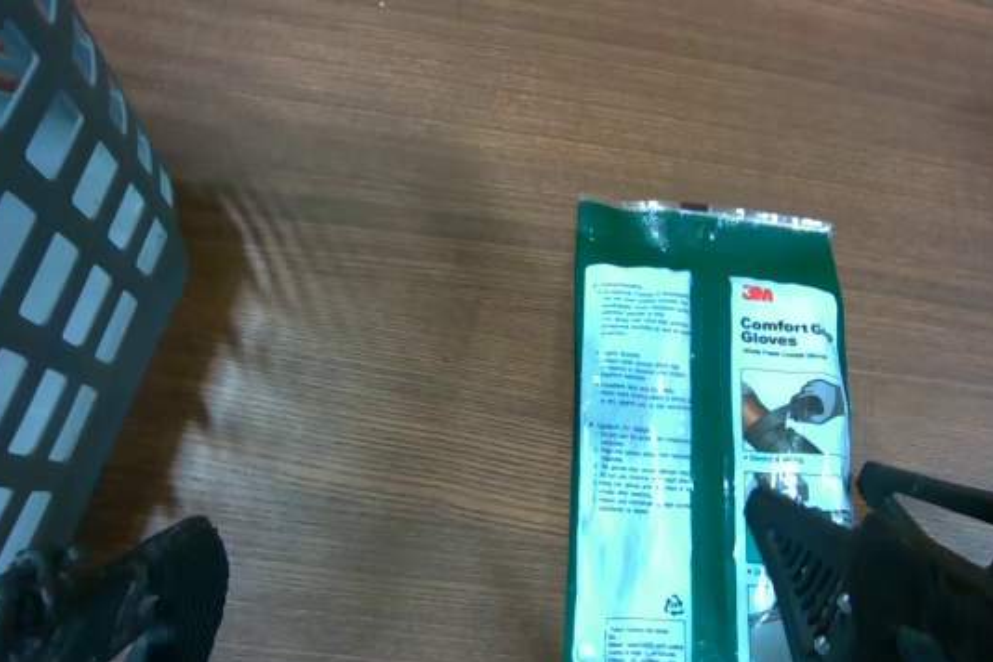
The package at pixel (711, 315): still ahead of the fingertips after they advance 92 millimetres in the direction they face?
Yes.

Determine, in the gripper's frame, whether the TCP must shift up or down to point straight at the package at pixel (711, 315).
Down.

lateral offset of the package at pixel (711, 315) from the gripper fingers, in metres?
Right by 0.081 metres.

